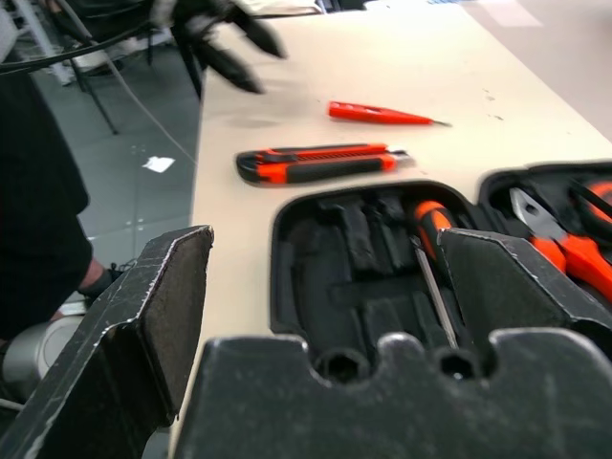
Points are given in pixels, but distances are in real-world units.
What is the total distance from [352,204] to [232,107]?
0.209 meters

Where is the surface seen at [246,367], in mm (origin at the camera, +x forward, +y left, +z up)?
(51, 7, -19)

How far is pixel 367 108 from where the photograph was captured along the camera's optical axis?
0.381 m

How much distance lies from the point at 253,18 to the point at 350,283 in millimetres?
307

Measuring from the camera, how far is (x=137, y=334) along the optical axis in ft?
0.190

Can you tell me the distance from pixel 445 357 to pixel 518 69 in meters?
0.484

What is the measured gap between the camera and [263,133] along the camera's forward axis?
1.234 feet

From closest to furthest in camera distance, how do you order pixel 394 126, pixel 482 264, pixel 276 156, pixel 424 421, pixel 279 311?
pixel 424 421
pixel 482 264
pixel 279 311
pixel 276 156
pixel 394 126

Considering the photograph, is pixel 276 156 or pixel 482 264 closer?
pixel 482 264

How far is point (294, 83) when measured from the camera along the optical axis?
17.18 inches

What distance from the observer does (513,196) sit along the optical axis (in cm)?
26.8

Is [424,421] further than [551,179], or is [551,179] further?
[551,179]

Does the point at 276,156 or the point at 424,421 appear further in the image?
the point at 276,156

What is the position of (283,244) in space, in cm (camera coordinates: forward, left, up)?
(25.2, 1.2, -1.2)

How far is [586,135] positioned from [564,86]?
0.091m

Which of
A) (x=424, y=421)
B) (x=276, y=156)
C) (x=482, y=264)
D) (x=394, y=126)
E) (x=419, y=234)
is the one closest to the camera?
(x=424, y=421)

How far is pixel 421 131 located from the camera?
36.3 cm

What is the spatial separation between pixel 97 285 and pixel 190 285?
103.7cm

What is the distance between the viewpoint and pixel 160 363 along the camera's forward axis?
6.3cm

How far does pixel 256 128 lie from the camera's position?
382mm

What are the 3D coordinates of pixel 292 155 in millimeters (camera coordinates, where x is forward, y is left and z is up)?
(328, 9, 62)

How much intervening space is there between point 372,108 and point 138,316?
0.360 meters

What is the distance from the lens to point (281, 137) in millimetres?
371
